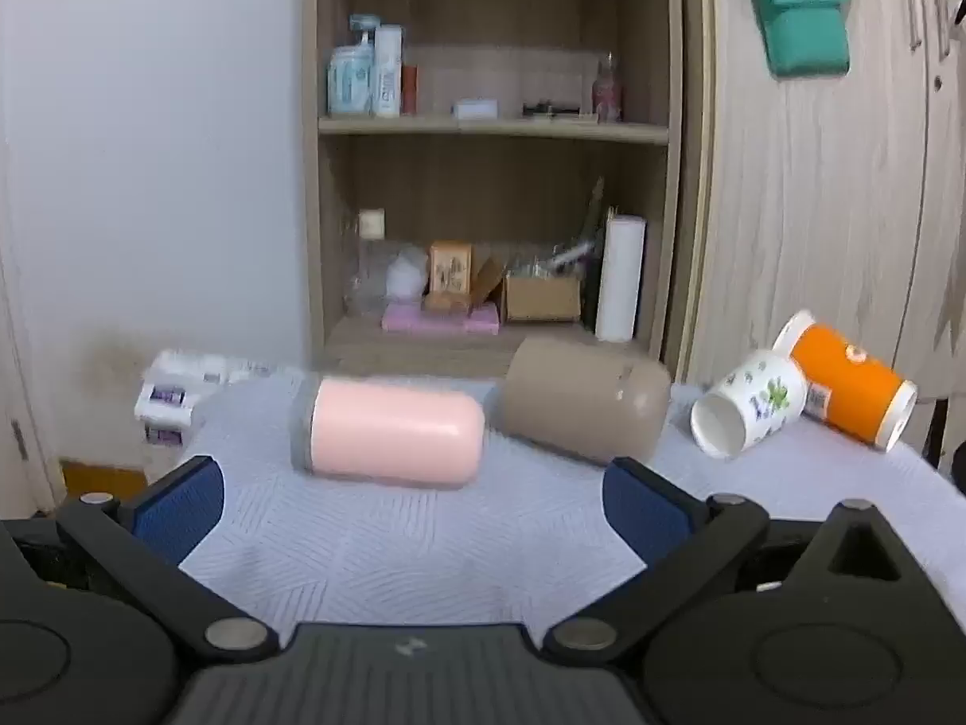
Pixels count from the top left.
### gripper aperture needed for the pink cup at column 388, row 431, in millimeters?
Best guess: 61 mm.

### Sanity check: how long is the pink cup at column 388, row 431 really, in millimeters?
close to 104 mm

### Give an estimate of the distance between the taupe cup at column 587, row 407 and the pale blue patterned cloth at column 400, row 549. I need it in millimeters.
Around 149 mm.

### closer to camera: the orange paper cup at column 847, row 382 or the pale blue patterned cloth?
Going with the pale blue patterned cloth.

